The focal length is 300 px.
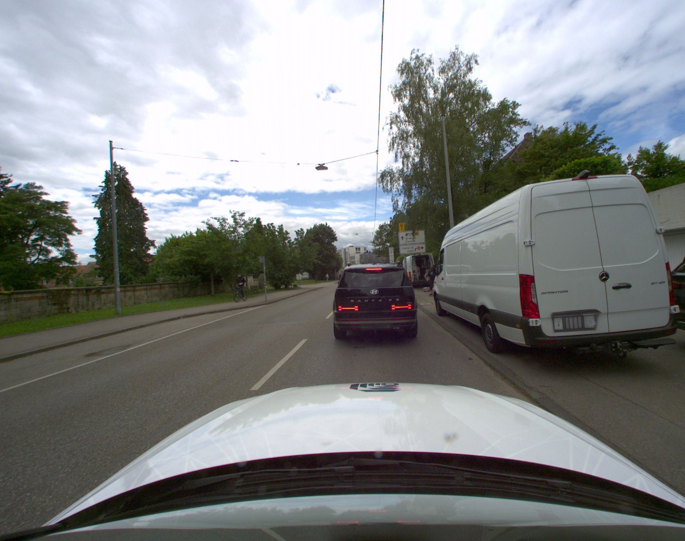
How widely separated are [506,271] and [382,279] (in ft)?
14.0

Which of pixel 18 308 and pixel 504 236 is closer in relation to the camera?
pixel 504 236

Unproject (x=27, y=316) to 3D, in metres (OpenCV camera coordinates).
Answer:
(-13.72, 1.98, 14.70)

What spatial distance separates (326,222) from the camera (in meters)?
61.9

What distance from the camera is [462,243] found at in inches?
254

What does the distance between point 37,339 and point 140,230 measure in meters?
43.4

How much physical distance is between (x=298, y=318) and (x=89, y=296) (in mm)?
14170

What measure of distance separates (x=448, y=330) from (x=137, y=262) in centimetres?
5256

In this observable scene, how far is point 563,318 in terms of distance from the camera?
11.9 ft

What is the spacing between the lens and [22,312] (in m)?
14.5

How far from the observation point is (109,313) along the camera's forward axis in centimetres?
1619

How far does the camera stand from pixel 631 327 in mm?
3554

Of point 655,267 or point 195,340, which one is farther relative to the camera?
point 195,340

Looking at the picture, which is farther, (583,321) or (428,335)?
(428,335)

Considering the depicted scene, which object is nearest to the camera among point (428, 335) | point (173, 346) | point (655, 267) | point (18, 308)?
point (655, 267)

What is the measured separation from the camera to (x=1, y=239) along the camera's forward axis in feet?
141

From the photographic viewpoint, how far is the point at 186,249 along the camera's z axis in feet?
82.0

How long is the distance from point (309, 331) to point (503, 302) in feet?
16.1

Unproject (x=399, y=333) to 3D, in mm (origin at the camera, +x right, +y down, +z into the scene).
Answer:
(1328, 1395, 6681)

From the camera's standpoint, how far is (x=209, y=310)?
1625cm

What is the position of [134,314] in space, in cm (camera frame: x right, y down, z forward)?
(-988, 206, 1553)

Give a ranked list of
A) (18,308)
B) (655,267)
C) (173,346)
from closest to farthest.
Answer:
1. (655,267)
2. (173,346)
3. (18,308)

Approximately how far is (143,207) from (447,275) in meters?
55.4
